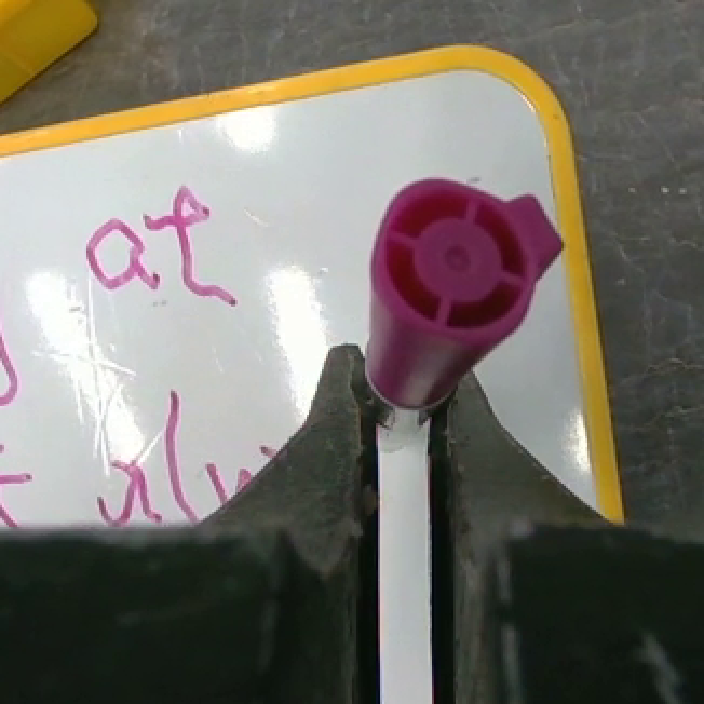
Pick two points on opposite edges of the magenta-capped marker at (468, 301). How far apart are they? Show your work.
Actual span ≈ 1.3 cm
Opposite edges: (373, 284), (526, 312)
Span in pixels = √((526 − 373)² + (312 − 284)²) = 156 px
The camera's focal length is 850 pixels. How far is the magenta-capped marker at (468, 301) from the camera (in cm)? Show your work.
Depth = focal length × actual span ÷ span in pixels = 850 × 1.3 ÷ 156 = 7.1 cm
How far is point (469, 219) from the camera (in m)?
0.07
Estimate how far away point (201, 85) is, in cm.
47.4
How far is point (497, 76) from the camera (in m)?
0.20
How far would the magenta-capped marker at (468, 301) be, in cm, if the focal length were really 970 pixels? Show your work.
Depth = focal length × actual span ÷ span in pixels = 970 × 1.3 ÷ 156 = 8.1 cm
